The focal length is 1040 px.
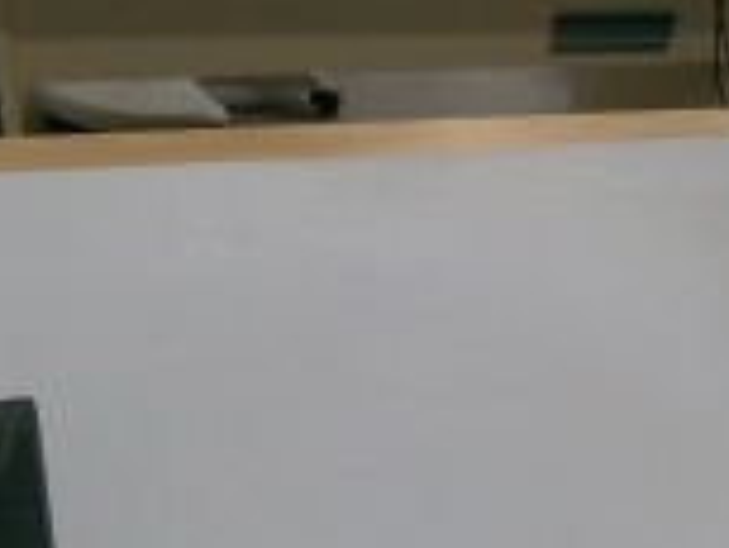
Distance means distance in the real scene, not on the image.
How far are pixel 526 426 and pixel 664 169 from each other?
0.21m

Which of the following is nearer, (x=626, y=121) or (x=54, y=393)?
(x=54, y=393)

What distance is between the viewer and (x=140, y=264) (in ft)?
1.17

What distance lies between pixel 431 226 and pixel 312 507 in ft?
0.55

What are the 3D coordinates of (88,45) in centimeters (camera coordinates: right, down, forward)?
(-36.2, -29.8, 142.8)

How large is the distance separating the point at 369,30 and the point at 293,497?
52.34 inches

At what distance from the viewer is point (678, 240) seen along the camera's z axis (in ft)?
1.29

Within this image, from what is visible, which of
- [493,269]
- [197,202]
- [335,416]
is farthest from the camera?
[197,202]

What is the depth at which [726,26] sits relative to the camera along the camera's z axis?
1.67 m

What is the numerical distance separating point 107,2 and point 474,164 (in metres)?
1.07

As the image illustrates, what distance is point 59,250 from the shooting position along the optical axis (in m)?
0.36

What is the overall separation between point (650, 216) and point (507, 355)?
0.423 ft

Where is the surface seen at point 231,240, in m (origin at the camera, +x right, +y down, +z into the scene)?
(-0.047, -0.011, 0.376)

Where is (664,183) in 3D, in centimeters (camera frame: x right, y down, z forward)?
(13.0, -3.9, 44.6)

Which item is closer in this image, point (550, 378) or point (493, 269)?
point (550, 378)

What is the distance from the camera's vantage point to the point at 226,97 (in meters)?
1.95

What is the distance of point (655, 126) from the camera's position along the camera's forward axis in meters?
0.56

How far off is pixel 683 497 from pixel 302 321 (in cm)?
13.0

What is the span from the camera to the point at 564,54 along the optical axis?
5.320 feet

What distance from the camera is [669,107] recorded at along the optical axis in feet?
5.61

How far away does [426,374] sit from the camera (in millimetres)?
304

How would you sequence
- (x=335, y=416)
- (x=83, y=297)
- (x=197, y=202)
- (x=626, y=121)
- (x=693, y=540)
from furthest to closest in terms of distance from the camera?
(x=626, y=121) → (x=197, y=202) → (x=83, y=297) → (x=335, y=416) → (x=693, y=540)

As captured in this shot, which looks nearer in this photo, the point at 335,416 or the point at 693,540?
the point at 693,540
